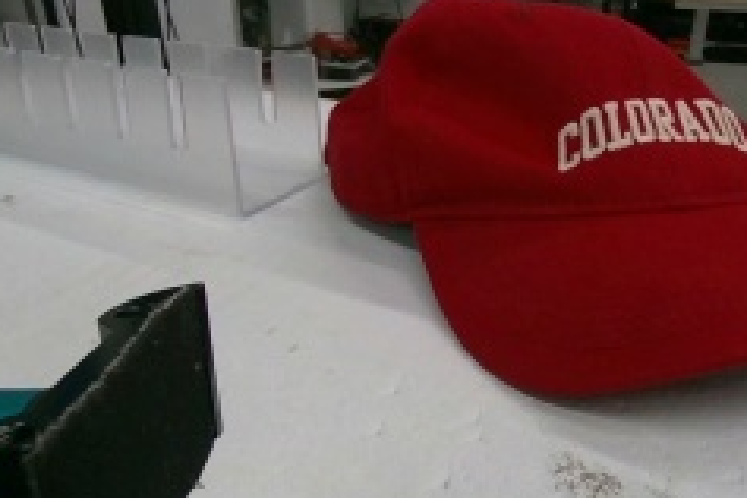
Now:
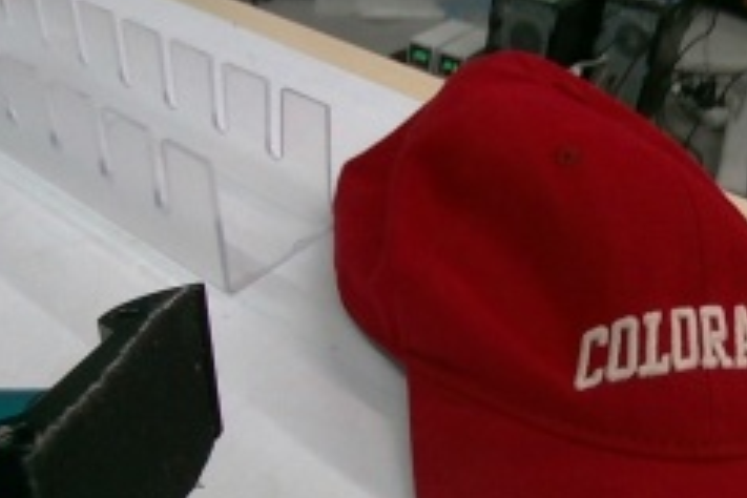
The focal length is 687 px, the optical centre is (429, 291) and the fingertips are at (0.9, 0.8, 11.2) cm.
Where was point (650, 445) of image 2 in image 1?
[630, 205]
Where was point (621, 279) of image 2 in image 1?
[580, 84]
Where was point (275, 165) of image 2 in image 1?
[270, 135]
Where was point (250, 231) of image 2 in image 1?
[255, 180]
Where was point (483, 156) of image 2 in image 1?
[454, 30]
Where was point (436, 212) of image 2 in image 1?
[421, 84]
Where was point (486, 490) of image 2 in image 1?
[499, 268]
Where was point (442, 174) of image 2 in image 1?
[422, 53]
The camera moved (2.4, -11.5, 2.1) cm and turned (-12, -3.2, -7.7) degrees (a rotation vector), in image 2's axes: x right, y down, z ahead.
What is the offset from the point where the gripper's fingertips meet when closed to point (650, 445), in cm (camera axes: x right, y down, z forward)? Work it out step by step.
Match in image 1: (630, 205)
Lens distortion: small
Corrected for the turn = (630, 205) rotated by (12, 3.2, 7.7) degrees = (703, 83)
Shift in y = 83 − 445 = -362 px
Pixels from centre = 83 − 291 = -208 px
Depth = (focal length × move down − pixels from centre × move ahead) / shift = (687 × (-11.5) − (-208) × 2.1) / (-362) = (-7900.5 − (-436.8)) / (-362) = -7463.7 / (-362) = 20.6 cm
Right of the camera = (x − centre x) × depth / focal length = (650 − 429) × 20.6 / 687 = 6.6 cm
Down from the camera = (y − centre y) × depth / focal length = (445 − 291) × 20.6 / 687 = 4.6 cm
Offset = (right, down, depth) − fingertips = (6.6, 4.6, 20.6) − (0.9, 0.8, 11.2) = (5.7, 3.8, 9.4) cm
Between the fingers? no
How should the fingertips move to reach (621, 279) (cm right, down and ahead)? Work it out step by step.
Match in image 1: (580, 84)
Lens distortion: small
Corrected for the turn = (580, 84) rotated by (12, 3.2, 7.7) degrees = (676, -62)
Shift in y = -62 − 279 = -341 px
Pixels from centre = -62 − 291 = -353 px
Depth = (focal length × move down − pixels from centre × move ahead) / shift = (687 × (-11.5) − (-353) × 2.1) / (-341) = (-7900.5 − (-741.3)) / (-341) = -7159.2 / (-341) = 21.0 cm
Right of the camera = (x − centre x) × depth / focal length = (621 − 429) × 21.0 / 687 = 5.9 cm
Down from the camera = (y − centre y) × depth / focal length = (279 − 291) × 21.0 / 687 = -0.4 cm
Offset = (right, down, depth) − fingertips = (5.9, -0.4, 21.0) − (0.9, 0.8, 11.2) = (5.0, -1.2, 9.8) cm
Between the fingers? no
